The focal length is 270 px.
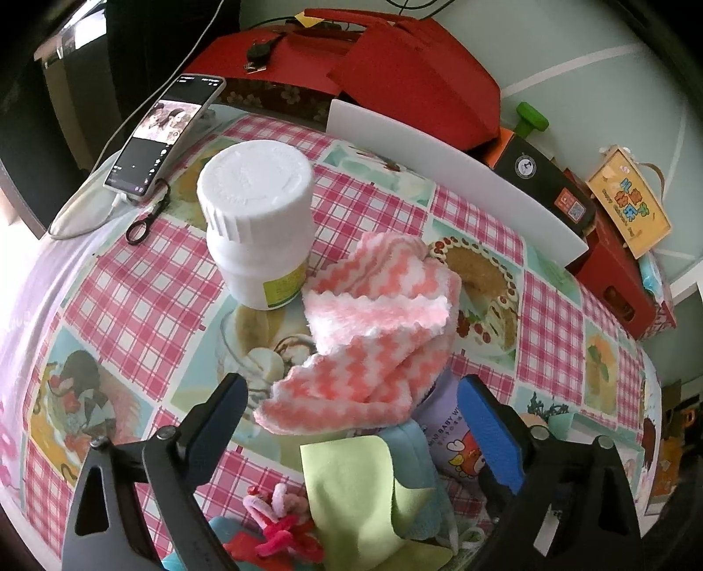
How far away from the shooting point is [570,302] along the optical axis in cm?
25.3

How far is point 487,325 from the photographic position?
0.212 m

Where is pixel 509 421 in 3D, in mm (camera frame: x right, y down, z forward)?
(53, 40, 73)

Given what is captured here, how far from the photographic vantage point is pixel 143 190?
7.15 inches

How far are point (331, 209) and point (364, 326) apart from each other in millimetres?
131

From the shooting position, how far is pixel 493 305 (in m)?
0.222

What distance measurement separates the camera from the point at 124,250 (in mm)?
166

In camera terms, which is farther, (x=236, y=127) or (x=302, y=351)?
(x=236, y=127)

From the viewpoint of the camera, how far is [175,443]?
6.1 centimetres

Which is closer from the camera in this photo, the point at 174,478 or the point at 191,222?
the point at 174,478

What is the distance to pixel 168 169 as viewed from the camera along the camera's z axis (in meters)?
0.205

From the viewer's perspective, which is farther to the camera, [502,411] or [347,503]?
[347,503]

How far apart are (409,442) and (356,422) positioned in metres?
0.036

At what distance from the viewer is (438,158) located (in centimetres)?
28.0

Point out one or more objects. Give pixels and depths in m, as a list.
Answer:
- pink-and-white zigzag cloth [374, 334]: 0.129 m
- blue face mask [418, 457]: 0.130 m
- white pill bottle [257, 220]: 0.092 m
- purple wipes pack [453, 435]: 0.154 m
- light green cloth [356, 492]: 0.111 m
- white board [448, 167]: 0.283 m

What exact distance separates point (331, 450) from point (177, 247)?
0.606ft

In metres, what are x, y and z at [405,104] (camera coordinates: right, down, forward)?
(0.064, -0.231, 0.249)

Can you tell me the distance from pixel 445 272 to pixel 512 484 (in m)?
0.117
